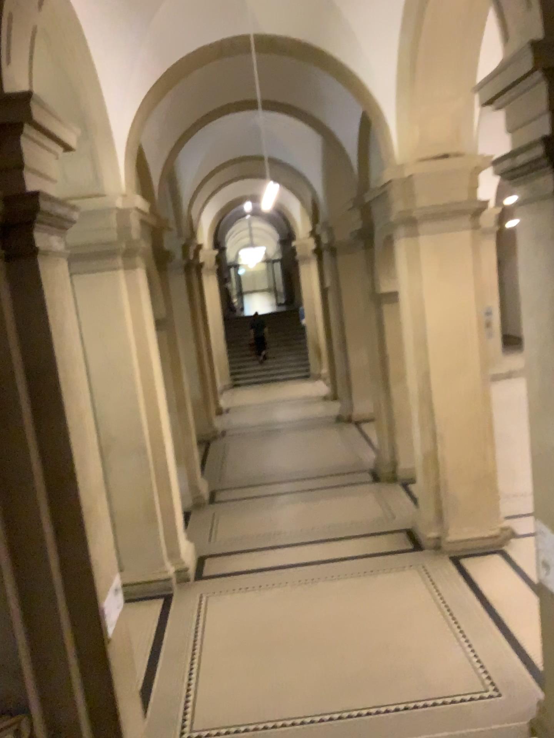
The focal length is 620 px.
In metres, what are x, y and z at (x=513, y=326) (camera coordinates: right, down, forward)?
(1.57, -0.27, 4.14)

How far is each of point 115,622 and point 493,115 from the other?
13.1 feet

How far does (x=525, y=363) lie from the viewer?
3936mm

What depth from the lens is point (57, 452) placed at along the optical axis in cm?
356

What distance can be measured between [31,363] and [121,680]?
212 cm

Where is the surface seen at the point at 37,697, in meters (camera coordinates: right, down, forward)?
(-1.37, 1.89, 3.55)

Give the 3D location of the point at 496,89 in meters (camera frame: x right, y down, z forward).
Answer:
(1.34, -1.71, 3.82)

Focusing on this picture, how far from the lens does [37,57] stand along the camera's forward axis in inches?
141

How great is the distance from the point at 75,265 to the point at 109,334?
0.65 meters

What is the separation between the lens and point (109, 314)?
4.43m

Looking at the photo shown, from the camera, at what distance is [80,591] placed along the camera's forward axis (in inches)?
146

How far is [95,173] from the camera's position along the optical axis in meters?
4.39

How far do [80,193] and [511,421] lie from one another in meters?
3.38

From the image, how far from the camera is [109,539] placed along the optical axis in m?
4.02

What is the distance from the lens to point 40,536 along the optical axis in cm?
344

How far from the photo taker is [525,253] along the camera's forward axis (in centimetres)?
385
